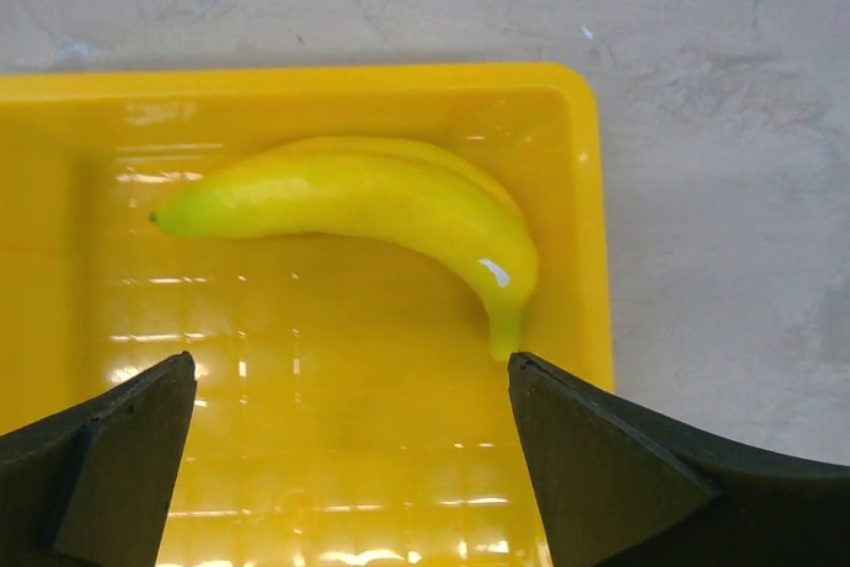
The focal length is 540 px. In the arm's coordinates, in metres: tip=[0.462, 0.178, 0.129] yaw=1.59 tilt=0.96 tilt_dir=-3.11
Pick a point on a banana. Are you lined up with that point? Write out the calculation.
Banana: at (396, 201)
Where the gripper would land if it went straight down: (356, 368)
Error right in the image ~ 0.015 m
Error up in the image ~ 0.060 m
Image right, in the arm's axes = (cos(yaw), sin(yaw)) = (cos(1.59), sin(1.59)) = (-0.019, 1.000)
Image up, in the arm's axes = (-sin(yaw), cos(yaw)) = (-1.000, -0.019)
Move = error right * image right + error up * image up = 0.015 * (-0.019, 1.000) + 0.060 * (-1.000, -0.019) = (-0.060, 0.014) m
Goal = tip + move = (0.462, 0.178) + (-0.060, 0.014) = (0.402, 0.192) m
Length of the move = sqrt((-0.060)**2 + 0.014**2) = 0.062 m
Lined up (within 0.02 m)? 0.062 >= 0.02, so no
